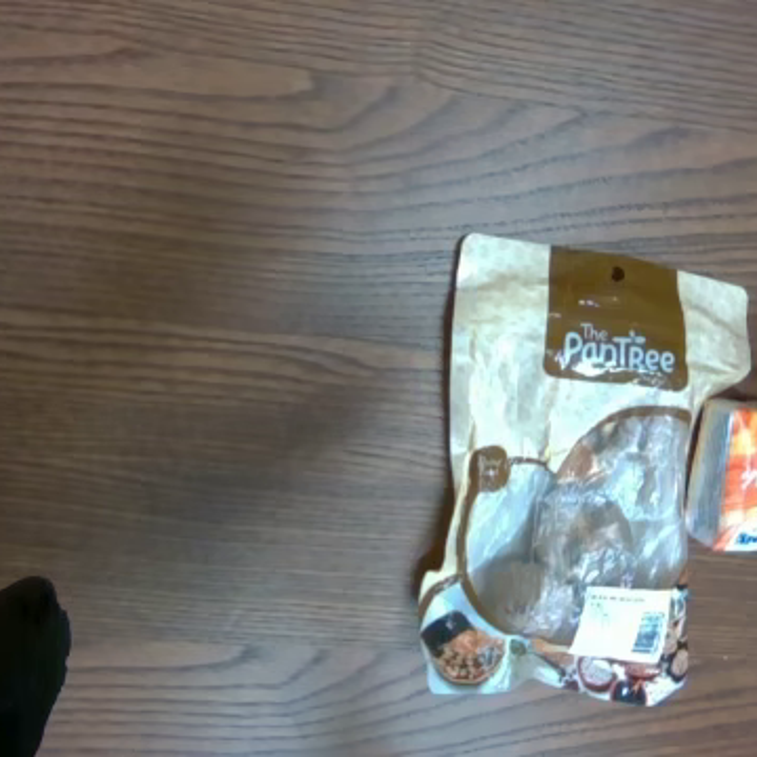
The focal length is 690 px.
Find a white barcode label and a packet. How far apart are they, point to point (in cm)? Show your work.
White barcode label: at (623, 623), depth ≈ 33.6 cm
Packet: at (600, 337), depth ≈ 32.0 cm
Gap across the image ≈ 14.1 cm
Depth gap = 33.6 - 32.0 = 1.6 cm
Distance = √(gap across the image² + depth gap²) = √(14.1² + 1.6²) = 14.2 cm
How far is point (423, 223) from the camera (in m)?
0.330
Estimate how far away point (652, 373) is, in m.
0.322
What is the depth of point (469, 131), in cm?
32.7
